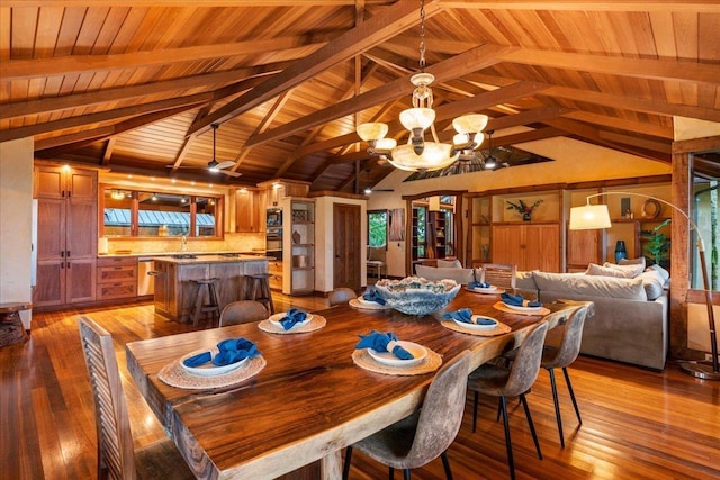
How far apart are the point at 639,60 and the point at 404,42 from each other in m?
2.48

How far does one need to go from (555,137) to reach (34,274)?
9.46 metres

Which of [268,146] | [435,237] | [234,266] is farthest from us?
[435,237]

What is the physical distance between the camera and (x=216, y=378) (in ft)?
4.20

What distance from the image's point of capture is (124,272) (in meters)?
6.55

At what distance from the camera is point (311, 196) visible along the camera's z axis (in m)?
8.15

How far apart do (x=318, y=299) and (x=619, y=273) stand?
5231 millimetres

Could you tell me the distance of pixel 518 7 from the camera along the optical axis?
2.34 meters

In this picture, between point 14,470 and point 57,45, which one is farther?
point 57,45

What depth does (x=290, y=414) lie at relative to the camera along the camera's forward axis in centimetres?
107

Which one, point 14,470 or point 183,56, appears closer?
point 14,470

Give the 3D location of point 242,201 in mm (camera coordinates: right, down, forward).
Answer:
(-2913, -948, 8508)

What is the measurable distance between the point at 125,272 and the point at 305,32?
5520mm

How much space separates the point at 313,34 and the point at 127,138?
4.59 m

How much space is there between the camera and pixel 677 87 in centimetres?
313

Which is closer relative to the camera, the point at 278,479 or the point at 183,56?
the point at 278,479

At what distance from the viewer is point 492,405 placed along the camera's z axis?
9.09 feet

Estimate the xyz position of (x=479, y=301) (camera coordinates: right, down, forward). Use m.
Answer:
(0.98, 0.50, 2.80)

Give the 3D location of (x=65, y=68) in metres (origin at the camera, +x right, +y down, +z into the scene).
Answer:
(-2.29, -1.34, 2.67)

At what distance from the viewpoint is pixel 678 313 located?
144 inches

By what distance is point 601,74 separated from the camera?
133 inches

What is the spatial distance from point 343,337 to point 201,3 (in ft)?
7.74

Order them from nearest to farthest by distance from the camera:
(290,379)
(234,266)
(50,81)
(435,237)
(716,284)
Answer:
(290,379) → (50,81) → (716,284) → (234,266) → (435,237)
